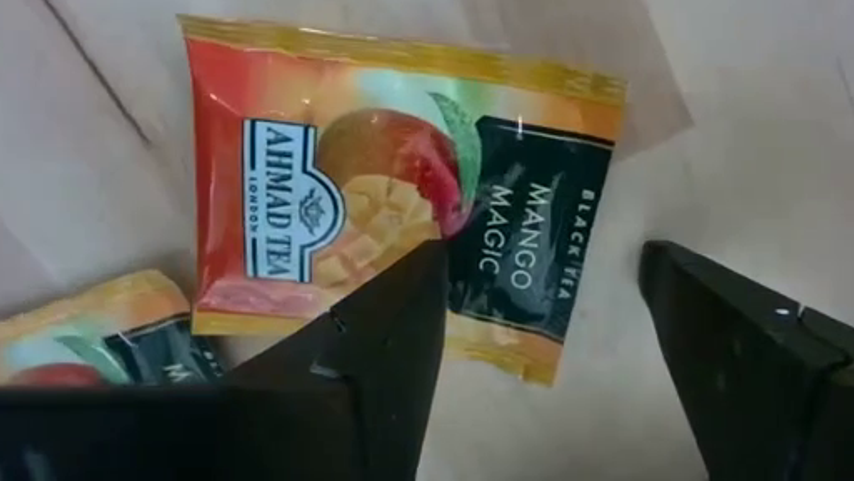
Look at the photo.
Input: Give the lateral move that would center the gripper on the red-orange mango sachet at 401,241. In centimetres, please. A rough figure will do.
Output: 3 centimetres to the left.
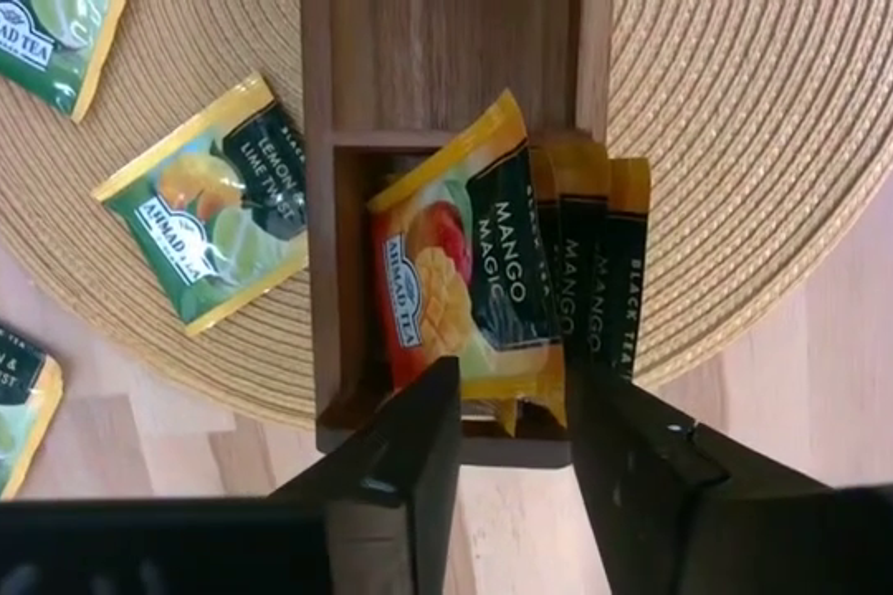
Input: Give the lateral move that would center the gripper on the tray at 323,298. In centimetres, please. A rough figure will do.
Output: 5 centimetres to the left.
